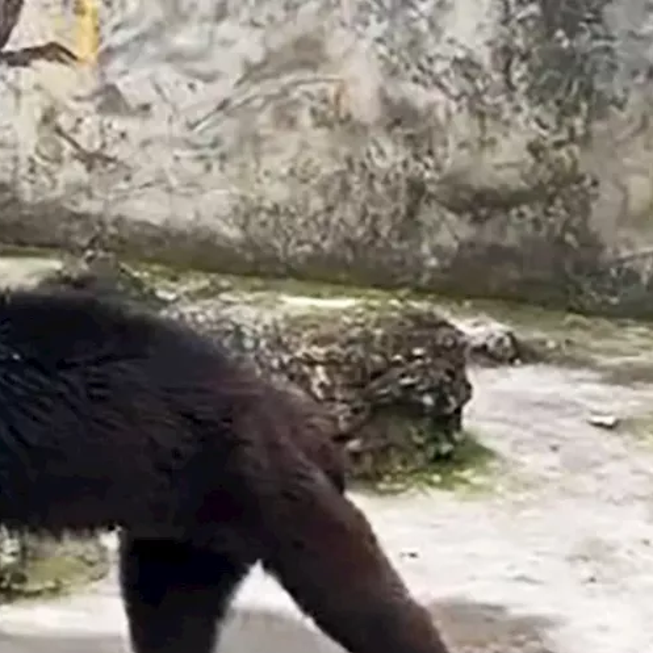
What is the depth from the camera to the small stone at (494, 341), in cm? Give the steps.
Edge pixels: (453, 320), (523, 360)
Actual size across the line of sight ≈ 21.6 cm
Apparent size = √((523 − 453)² + (360 − 320)²) = 81 px
Focal length ≈ 2790 px
Depth = focal length × actual size / apparent size = 2790 × 21.6 / 81 = 744.0 cm
